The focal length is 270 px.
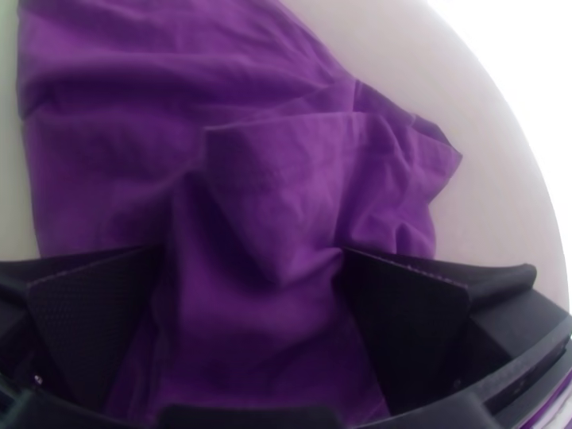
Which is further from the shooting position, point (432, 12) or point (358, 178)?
point (432, 12)

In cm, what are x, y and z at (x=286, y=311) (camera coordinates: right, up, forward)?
(0.1, -3.3, 8.9)

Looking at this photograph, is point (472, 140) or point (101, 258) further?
point (472, 140)

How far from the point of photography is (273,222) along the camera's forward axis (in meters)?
0.083

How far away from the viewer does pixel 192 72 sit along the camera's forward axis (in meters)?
0.095

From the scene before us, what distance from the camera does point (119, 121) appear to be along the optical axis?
0.300 ft

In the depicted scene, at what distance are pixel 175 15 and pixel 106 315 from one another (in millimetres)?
134

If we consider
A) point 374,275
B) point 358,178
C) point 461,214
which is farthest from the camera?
point 461,214

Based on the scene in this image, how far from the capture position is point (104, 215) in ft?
0.292

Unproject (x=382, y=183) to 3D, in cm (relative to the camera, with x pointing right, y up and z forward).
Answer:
(4.0, 1.2, 10.8)

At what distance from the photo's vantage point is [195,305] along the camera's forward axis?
0.264ft

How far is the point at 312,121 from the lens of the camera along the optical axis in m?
0.091

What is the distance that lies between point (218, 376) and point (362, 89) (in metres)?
0.140

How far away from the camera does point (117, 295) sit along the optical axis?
0.067 m

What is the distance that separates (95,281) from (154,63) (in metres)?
0.089

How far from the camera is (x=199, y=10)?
0.103 metres

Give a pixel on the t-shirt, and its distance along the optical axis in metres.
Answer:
(275, 183), 0.083 metres

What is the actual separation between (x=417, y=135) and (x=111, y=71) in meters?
0.146
